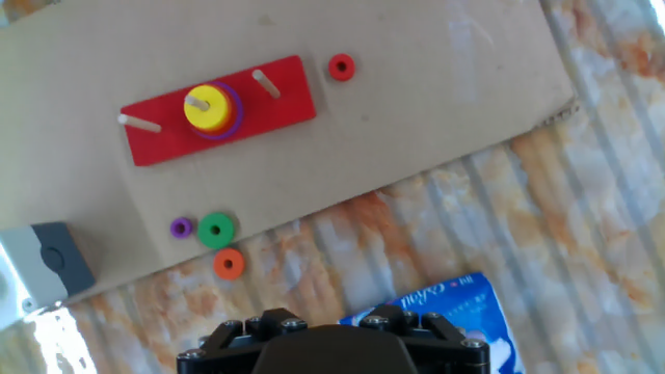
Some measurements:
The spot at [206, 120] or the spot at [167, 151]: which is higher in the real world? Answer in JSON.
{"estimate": "spot at [206, 120]"}
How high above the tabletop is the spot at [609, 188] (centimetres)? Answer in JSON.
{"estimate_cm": 0.0}
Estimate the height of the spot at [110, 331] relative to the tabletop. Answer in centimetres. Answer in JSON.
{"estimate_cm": 0.0}
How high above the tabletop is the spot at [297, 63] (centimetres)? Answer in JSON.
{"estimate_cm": 1.9}
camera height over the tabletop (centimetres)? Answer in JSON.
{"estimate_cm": 44.7}
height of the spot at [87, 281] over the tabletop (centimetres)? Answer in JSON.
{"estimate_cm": 1.9}
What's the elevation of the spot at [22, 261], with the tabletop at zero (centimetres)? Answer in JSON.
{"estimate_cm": 8.0}
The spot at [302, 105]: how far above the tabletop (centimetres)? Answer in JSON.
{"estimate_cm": 1.8}
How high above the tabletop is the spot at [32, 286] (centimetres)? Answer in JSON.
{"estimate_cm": 8.3}
